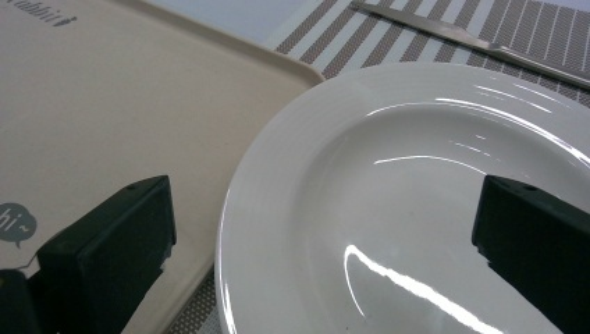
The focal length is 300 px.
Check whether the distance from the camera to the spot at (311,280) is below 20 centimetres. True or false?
true

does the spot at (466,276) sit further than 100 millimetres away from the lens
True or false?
true

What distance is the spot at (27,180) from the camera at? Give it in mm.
181

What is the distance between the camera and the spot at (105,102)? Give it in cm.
21.3

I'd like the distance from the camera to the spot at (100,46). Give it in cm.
24.5

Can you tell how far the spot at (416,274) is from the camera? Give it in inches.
5.6

